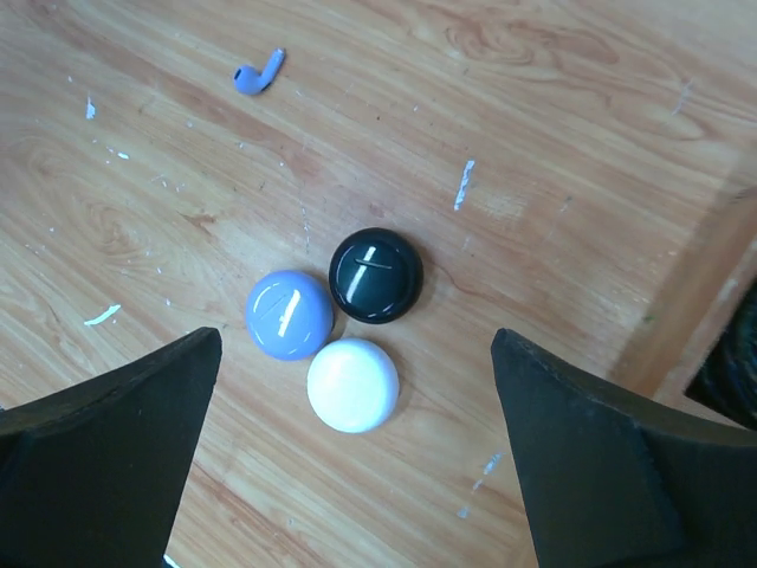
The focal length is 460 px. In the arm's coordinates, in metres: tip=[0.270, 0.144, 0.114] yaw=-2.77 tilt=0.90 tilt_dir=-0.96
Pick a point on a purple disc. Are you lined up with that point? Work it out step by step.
Purple disc: pixel (288, 314)
Going straight down, the gripper lands at: (414, 318)
Offset right in the picture: about -0.065 m
Offset up in the picture: about 0.002 m
Picture right, in the arm's axes = (cos(yaw), sin(yaw)) = (cos(-2.77), sin(-2.77)) = (-0.932, -0.363)
Picture up, in the arm's axes = (-sin(yaw), cos(yaw)) = (0.363, -0.932)
Move = offset right * picture right + offset up * picture up = -0.065 * (-0.932, -0.363) + 0.002 * (0.363, -0.932) = (0.061, 0.022) m
New position = tip + move = (0.270, 0.144) + (0.061, 0.022) = (0.331, 0.166) m
Distance to move = sqrt(0.061^2 + 0.022^2) = 0.065 m
Lined up (within 0.02 m)? 0.065 >= 0.02, so no
